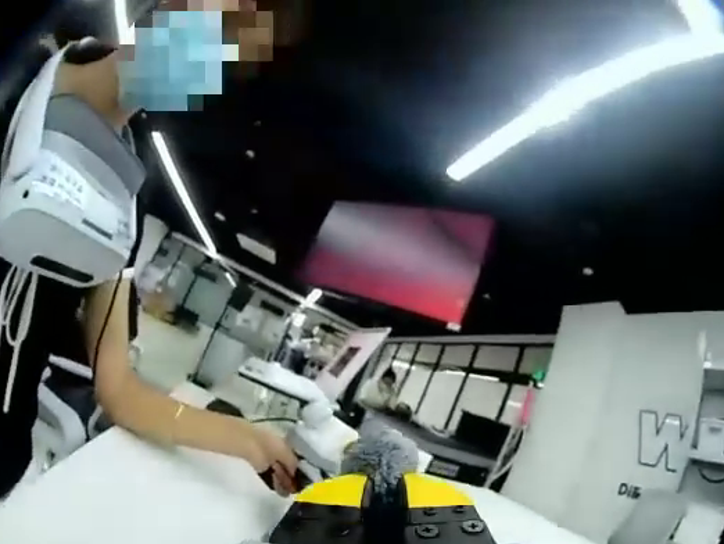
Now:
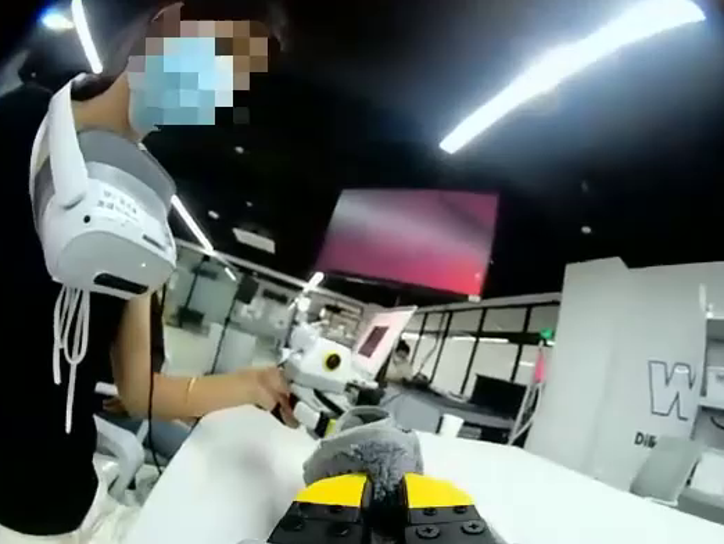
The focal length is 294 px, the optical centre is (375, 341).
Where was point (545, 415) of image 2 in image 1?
[527, 458]
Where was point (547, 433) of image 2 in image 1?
[527, 477]
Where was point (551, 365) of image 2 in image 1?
[538, 407]
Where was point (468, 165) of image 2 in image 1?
[474, 196]
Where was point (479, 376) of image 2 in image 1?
[464, 413]
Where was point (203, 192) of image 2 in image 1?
[212, 192]
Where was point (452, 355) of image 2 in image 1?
[440, 389]
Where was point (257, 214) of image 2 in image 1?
[261, 222]
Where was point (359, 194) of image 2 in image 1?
[351, 207]
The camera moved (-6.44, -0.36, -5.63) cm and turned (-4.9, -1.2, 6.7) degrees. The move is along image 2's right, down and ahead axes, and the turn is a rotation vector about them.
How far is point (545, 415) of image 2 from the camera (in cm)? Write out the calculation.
Same point in image 1: (527, 458)
Lens distortion: too large to triangulate
Depth ≈ 243.9 cm
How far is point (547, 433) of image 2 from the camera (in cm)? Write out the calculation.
Same point in image 1: (527, 477)
Lens distortion: too large to triangulate
Depth ≈ 235.1 cm
